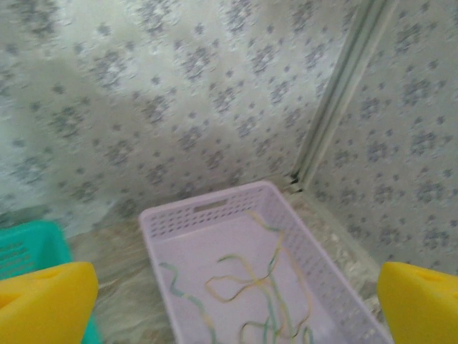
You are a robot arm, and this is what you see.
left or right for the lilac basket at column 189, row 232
left
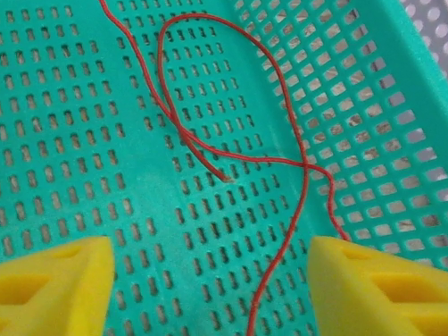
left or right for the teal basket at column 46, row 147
left
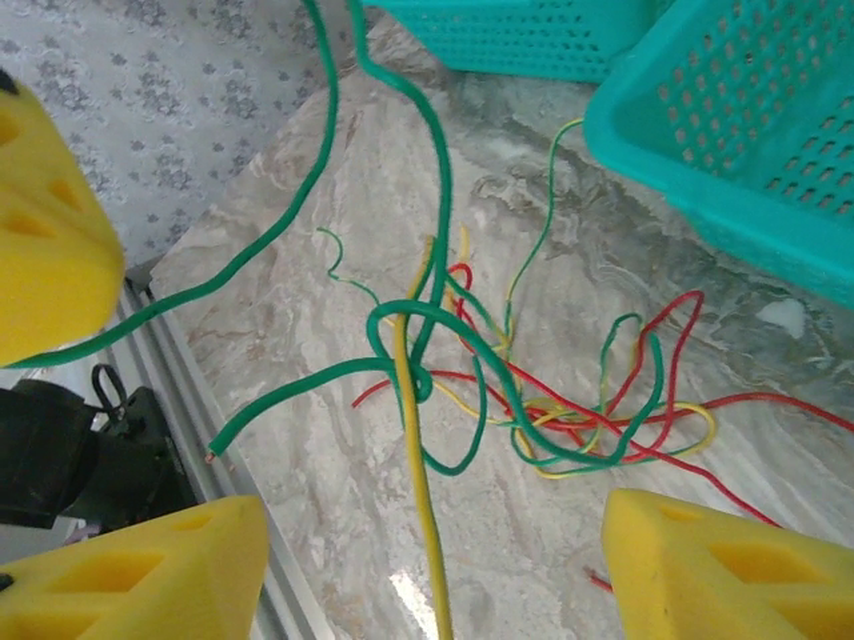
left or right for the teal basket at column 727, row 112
right
